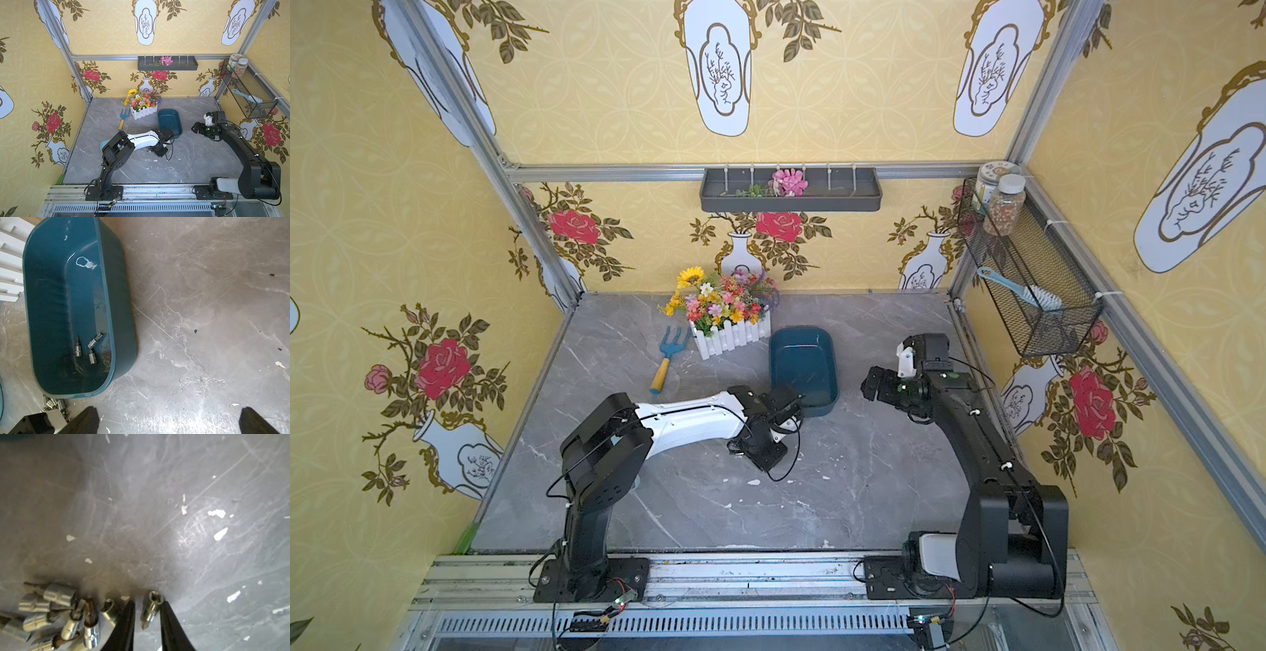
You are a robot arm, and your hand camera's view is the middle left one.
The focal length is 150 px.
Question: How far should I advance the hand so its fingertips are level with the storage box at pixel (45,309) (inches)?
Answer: 7.3

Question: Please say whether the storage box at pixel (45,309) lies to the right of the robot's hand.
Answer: No.

